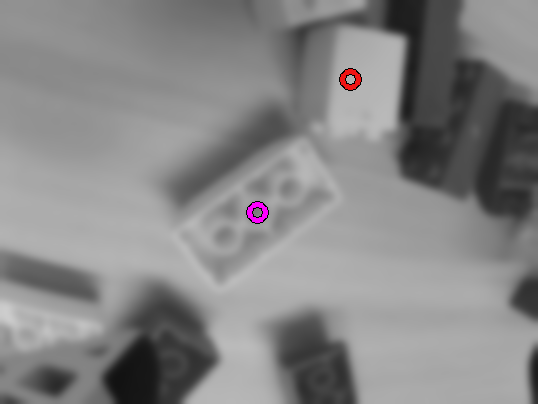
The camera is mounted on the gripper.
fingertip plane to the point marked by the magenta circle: 95 mm
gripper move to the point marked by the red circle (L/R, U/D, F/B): 6 mm right; 22 mm up; 114 mm forward
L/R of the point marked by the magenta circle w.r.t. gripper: Left
